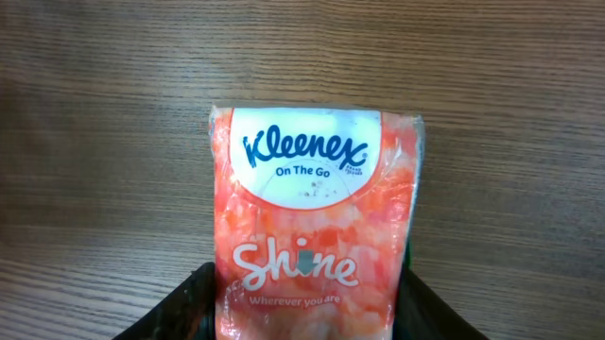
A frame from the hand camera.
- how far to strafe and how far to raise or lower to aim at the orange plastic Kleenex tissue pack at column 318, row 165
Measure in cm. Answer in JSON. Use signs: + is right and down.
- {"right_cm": 0.4, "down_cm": -4.2}
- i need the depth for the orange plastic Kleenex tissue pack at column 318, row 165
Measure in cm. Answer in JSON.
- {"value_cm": 7.0}
